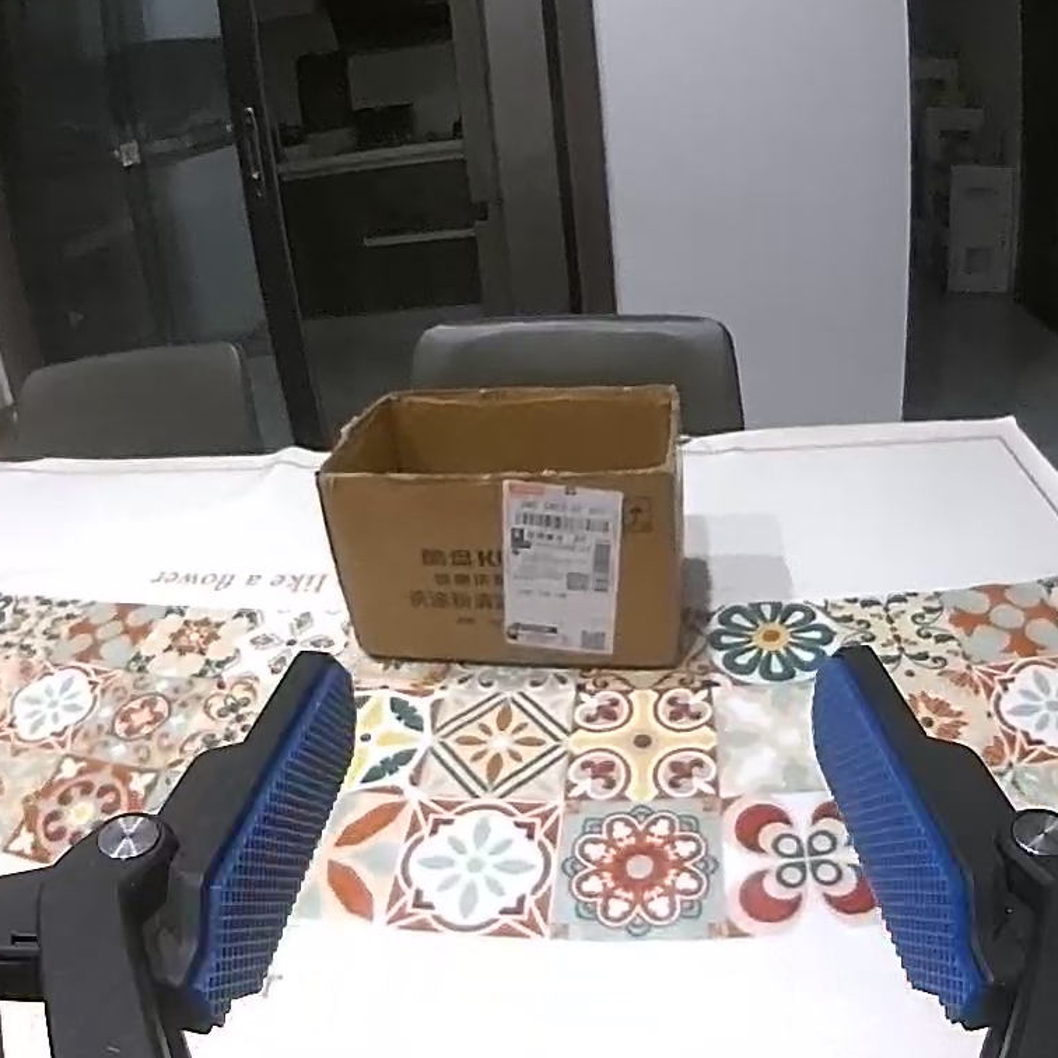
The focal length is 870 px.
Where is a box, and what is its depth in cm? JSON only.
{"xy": [517, 521], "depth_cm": 52.5}
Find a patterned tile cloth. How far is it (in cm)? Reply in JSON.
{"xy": [595, 805], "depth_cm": 46.2}
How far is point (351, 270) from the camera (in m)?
3.636
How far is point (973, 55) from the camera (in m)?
3.211
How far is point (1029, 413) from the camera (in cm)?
246.3
